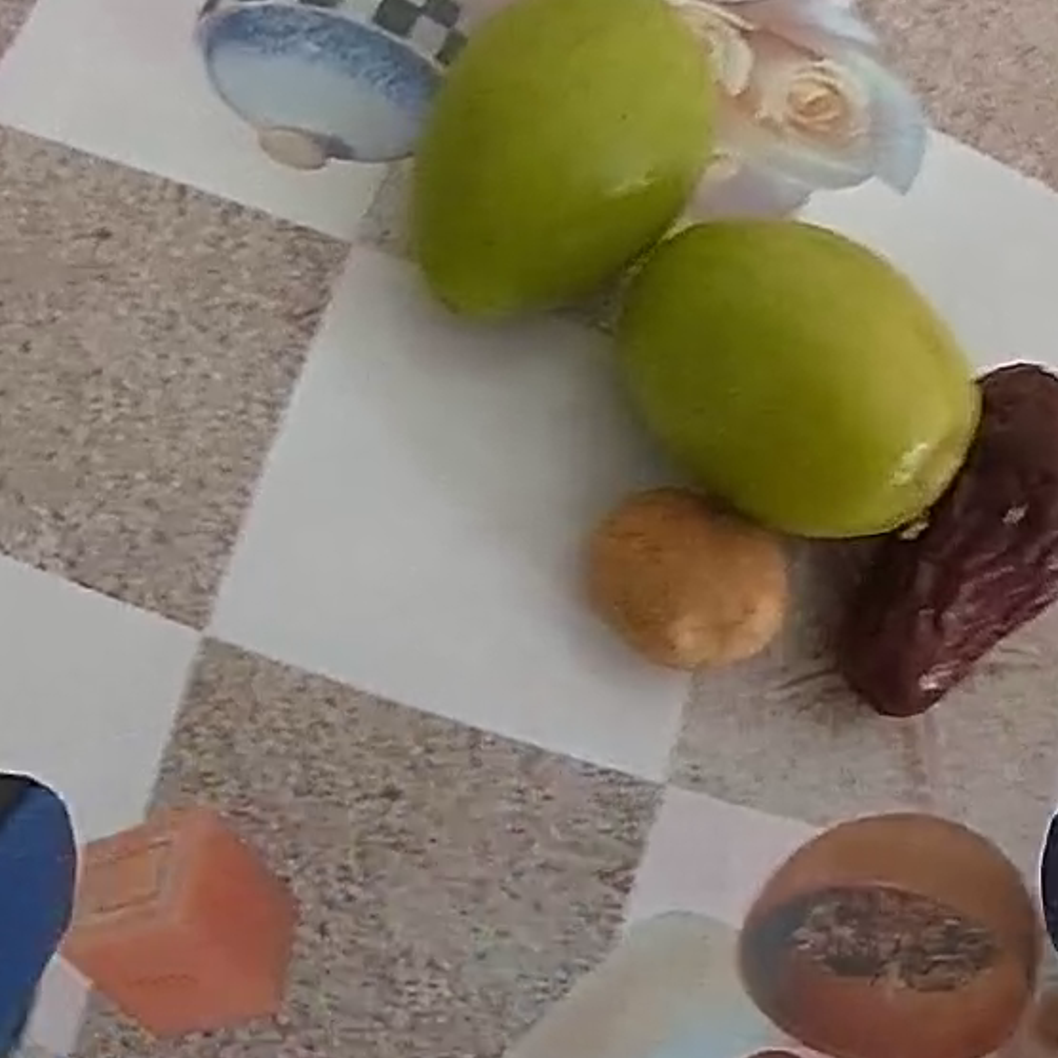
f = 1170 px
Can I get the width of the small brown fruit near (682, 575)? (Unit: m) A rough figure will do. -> 0.03
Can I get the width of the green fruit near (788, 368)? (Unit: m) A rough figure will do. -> 0.05
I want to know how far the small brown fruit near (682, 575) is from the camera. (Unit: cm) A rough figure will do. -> 15
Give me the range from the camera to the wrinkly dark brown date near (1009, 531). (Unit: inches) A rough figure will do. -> 6
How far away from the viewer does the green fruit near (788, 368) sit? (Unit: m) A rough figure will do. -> 0.14
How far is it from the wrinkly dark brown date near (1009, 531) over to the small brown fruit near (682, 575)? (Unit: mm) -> 47
